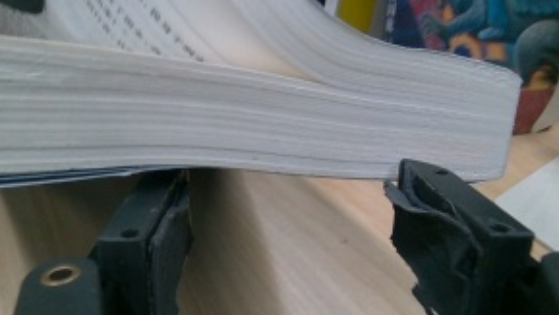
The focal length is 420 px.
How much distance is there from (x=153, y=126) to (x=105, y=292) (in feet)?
0.109

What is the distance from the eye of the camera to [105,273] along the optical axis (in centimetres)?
6.7

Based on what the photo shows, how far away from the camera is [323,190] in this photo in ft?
0.938

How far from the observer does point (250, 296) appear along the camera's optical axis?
0.714ft

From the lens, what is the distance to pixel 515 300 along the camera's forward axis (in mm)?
72

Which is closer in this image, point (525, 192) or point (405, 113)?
point (405, 113)

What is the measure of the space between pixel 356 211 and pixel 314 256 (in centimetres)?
4.9

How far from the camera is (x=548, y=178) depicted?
323 mm

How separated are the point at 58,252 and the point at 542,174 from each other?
0.335 metres

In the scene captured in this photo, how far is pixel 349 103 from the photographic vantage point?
0.106 meters

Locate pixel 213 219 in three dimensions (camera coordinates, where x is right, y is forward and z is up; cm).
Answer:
(-4.0, 25.4, -3.8)

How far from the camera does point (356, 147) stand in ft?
0.370

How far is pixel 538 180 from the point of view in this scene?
1.045ft

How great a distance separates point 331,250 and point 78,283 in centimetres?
19.9

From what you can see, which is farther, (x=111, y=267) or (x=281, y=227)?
(x=281, y=227)

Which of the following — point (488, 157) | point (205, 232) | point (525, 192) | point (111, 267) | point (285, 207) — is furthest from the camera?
point (525, 192)

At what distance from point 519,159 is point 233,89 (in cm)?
32.1

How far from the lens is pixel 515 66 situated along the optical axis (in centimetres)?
34.1

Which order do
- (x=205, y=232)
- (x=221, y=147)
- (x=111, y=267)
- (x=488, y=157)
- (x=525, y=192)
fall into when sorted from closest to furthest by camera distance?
(x=111, y=267) < (x=221, y=147) < (x=488, y=157) < (x=205, y=232) < (x=525, y=192)

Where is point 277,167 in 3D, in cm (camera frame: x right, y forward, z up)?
(-0.1, 11.5, -0.3)

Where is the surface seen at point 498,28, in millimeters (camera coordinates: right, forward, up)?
(163, 324, 97)

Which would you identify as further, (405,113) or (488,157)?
(488,157)

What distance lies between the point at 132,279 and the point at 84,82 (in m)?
0.036
